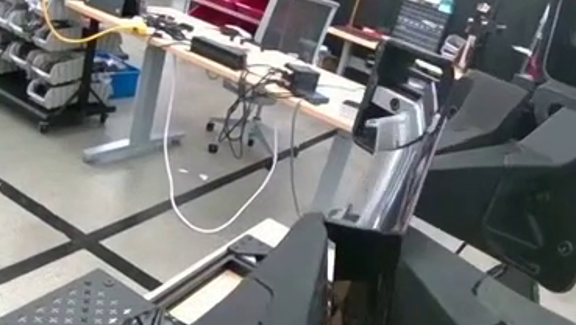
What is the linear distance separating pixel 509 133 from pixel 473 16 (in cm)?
439.7

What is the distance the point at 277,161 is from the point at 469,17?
2179 millimetres

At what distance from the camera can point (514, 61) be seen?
406.5 cm

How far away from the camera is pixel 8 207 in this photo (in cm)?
218.8

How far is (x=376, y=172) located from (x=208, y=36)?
7.836 ft

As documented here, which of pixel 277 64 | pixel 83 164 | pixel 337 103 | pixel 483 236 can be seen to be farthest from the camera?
pixel 83 164

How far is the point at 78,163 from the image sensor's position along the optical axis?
267.6 cm

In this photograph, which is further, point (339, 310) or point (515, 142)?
point (515, 142)

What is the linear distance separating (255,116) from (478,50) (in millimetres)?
2040

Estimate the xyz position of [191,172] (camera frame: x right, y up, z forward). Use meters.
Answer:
(-0.549, -0.057, 2.906)

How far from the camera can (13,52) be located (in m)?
2.861

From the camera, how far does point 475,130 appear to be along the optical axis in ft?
0.574

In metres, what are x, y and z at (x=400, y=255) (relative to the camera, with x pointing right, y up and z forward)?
(0.019, -0.016, 0.084)

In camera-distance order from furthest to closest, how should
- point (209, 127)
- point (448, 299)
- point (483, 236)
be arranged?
point (209, 127) → point (483, 236) → point (448, 299)

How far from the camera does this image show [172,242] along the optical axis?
225.9 cm

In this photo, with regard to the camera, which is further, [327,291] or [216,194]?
[216,194]

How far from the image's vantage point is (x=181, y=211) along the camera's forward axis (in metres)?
2.502

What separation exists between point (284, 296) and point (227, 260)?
0.708m

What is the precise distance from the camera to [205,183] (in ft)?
9.302

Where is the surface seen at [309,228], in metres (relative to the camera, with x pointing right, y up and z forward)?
(0.004, -0.012, 0.095)

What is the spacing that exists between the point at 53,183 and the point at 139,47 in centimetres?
164.6

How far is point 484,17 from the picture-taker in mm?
4089

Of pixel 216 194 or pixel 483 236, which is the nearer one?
pixel 483 236
